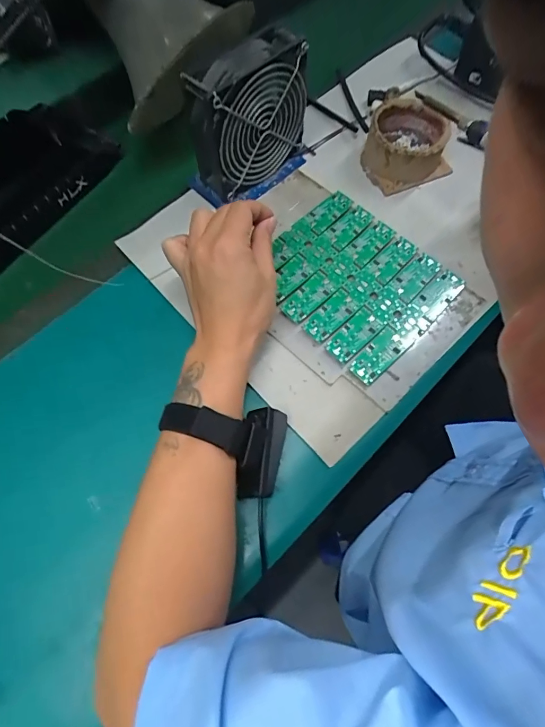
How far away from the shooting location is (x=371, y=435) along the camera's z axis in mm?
359

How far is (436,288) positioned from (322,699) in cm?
34.2

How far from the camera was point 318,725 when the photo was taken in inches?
6.45

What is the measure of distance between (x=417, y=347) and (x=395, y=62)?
1.499 feet

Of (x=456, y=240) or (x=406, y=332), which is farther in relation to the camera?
(x=456, y=240)

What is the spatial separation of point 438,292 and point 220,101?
26.2 centimetres

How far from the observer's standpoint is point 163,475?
0.935ft

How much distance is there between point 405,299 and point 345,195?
0.462 ft

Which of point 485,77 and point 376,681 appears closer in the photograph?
point 376,681

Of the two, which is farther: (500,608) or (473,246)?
(473,246)

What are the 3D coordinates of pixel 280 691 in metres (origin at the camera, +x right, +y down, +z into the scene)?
(0.004, 0.143, 0.180)

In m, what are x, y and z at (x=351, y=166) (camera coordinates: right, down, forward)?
(0.092, -0.230, 0.483)

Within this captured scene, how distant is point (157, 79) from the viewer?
1.255ft

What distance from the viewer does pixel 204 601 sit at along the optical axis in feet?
0.84

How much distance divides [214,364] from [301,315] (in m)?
0.11

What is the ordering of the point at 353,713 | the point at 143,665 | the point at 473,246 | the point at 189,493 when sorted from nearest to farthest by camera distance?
the point at 353,713 < the point at 143,665 < the point at 189,493 < the point at 473,246

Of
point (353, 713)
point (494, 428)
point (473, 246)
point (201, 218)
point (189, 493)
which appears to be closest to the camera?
point (353, 713)

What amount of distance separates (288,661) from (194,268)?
10.40 inches

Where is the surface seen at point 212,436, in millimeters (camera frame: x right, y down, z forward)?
(-43, 53, 297)

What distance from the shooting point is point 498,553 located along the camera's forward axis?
220 millimetres

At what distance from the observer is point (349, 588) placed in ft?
1.48

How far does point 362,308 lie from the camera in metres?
0.40

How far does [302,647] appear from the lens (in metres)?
0.21
